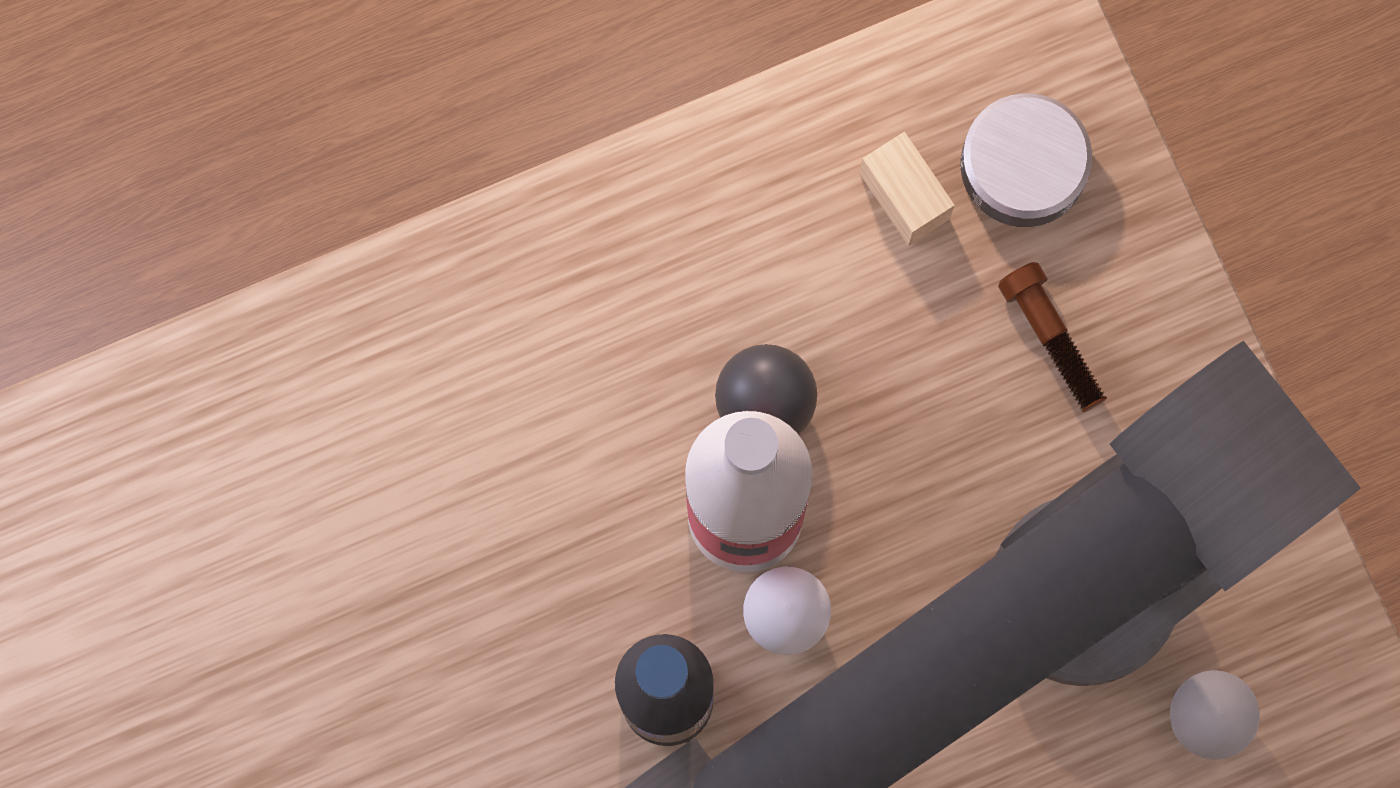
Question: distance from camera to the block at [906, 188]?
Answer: 6.5 feet

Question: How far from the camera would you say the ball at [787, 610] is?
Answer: 6.3 feet

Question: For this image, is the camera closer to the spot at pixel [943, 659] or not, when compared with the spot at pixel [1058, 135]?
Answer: yes

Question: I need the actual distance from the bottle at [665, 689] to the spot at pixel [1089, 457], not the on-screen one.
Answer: 1.3 feet

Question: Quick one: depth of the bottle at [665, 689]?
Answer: 5.7 feet

